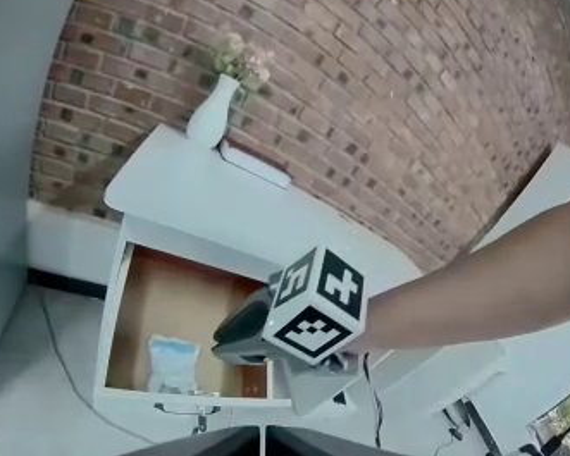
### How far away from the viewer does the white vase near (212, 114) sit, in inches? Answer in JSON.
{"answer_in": 32.1}

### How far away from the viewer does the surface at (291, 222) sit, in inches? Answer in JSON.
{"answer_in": 26.5}

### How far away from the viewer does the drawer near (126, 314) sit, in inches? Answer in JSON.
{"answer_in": 17.4}

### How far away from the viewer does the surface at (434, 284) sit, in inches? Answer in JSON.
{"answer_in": 8.9}

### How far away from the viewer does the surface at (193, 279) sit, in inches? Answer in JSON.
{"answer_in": 23.3}

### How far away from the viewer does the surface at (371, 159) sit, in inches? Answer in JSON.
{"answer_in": 48.3}

